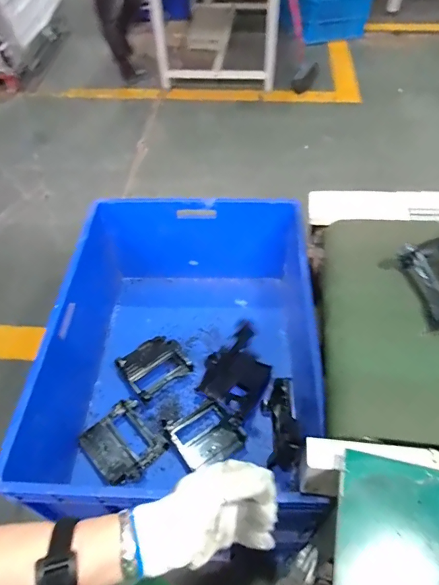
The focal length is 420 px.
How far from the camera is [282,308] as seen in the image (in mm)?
1357

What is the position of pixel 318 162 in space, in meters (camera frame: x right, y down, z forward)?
(0.574, -0.753, 2.430)

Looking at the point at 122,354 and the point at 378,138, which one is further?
the point at 378,138

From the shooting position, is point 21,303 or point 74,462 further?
point 21,303

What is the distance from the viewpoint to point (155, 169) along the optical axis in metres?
2.38

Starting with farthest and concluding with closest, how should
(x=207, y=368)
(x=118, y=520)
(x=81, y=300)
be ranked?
(x=81, y=300) → (x=207, y=368) → (x=118, y=520)

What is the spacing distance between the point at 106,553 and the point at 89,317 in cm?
102.3

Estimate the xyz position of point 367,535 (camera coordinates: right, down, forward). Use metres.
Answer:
(0.200, 0.330, 0.570)

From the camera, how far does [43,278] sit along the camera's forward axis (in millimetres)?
2063

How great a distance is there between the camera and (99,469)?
3.423 feet

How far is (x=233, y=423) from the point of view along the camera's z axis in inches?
42.91

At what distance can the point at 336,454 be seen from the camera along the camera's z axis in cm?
59.8

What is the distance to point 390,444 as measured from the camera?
611 mm

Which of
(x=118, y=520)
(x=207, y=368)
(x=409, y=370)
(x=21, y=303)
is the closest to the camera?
(x=118, y=520)

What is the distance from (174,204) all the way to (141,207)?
96 mm

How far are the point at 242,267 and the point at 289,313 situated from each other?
220mm

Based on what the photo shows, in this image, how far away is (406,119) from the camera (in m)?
2.49

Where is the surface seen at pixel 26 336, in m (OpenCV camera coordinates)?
(-0.754, 0.172, 1.644)

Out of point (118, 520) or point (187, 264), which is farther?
point (187, 264)

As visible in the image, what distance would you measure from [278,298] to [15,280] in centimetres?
133.8

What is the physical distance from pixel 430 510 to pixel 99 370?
0.96 metres

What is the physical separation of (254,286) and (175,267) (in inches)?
10.73

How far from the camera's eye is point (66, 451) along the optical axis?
3.292ft
